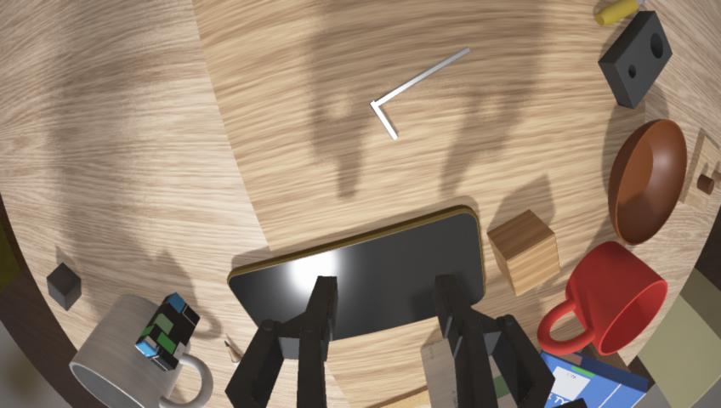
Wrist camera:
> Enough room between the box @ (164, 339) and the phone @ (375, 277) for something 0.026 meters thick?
Yes
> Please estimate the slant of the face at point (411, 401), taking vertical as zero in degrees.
Approx. 89°
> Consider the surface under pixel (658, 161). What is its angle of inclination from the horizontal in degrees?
Approx. 40°
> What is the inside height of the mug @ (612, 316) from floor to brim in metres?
Approx. 0.052 meters
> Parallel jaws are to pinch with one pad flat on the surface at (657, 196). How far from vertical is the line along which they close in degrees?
Approx. 48°
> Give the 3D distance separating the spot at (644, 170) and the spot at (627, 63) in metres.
Approx. 0.087 meters
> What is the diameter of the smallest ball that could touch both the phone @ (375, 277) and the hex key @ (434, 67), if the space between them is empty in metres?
Approx. 0.045 meters
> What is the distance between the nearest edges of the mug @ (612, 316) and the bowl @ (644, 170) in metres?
Approx. 0.012 meters
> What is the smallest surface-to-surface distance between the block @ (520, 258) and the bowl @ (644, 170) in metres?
Approx. 0.048 meters
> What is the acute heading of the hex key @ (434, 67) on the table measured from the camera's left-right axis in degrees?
Approx. 34°
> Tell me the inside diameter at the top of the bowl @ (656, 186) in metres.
Approx. 0.087 meters
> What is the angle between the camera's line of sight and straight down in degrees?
Approx. 25°
